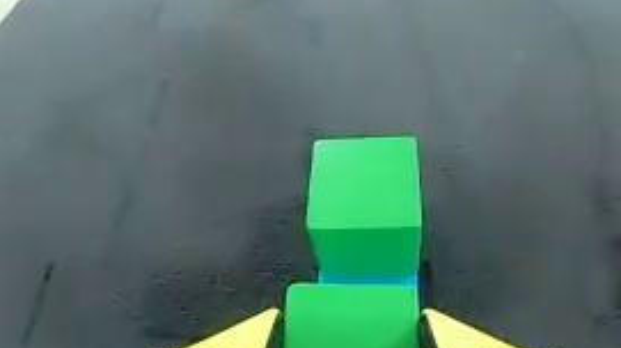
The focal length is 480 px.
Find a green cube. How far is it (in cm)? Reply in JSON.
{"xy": [365, 214], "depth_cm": 12.5}
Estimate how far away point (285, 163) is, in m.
0.216
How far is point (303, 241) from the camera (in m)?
0.189
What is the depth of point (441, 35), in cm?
27.0
